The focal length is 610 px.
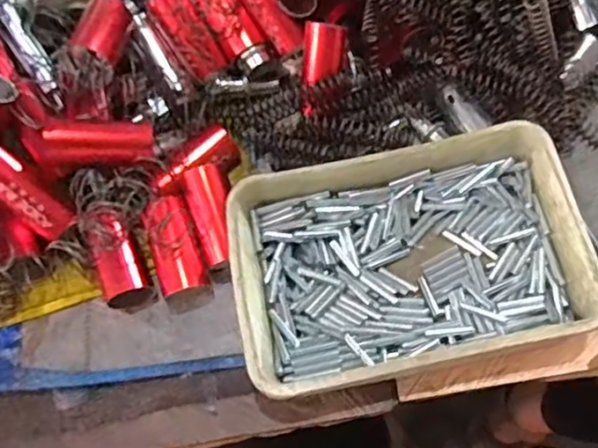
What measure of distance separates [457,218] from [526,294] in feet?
0.217

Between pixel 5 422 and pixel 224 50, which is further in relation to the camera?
pixel 224 50

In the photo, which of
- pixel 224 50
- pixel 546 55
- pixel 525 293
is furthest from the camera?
pixel 224 50

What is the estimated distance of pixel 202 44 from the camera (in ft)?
1.441

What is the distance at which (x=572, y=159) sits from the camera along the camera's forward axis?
1.313 feet

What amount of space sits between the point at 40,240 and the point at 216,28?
182 millimetres

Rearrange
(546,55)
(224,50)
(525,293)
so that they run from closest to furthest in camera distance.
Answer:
(525,293) < (546,55) < (224,50)

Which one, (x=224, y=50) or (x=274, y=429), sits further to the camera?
(x=224, y=50)

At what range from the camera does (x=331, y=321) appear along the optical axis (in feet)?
1.187

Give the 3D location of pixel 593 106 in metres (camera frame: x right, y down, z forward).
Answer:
(0.202, -0.081, 0.404)

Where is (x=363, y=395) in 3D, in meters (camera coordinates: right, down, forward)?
(0.038, 0.101, 0.351)

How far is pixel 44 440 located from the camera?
37.3cm

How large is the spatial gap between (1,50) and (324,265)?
0.870ft

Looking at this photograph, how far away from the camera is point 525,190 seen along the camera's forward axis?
37.9 centimetres

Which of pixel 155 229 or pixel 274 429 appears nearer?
pixel 274 429

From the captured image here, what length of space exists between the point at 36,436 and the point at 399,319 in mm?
227

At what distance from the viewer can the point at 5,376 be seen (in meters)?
0.389

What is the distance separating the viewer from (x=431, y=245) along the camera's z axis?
0.381 meters

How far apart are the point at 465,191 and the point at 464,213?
0.015 metres

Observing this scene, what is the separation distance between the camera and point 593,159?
39.8 cm

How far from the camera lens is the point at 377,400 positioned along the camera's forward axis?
1.147ft

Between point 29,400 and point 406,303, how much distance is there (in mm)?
233

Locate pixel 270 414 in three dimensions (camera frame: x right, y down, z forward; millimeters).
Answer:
(-16, 113, 358)
